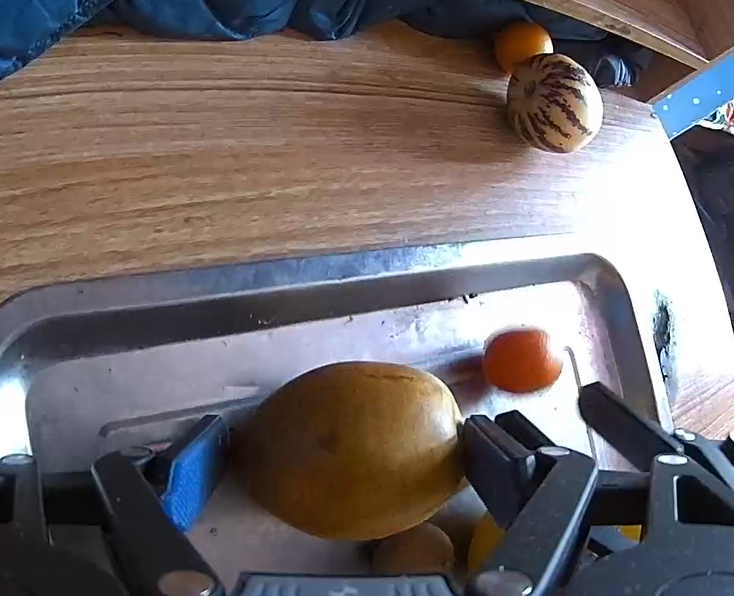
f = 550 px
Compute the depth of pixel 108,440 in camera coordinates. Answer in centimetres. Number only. 14.8
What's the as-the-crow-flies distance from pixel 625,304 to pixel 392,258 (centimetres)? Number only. 14.3
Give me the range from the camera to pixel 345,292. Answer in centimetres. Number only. 19.0
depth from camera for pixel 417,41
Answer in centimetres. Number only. 25.9
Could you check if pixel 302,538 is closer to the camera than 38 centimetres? Yes
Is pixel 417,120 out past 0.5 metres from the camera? No
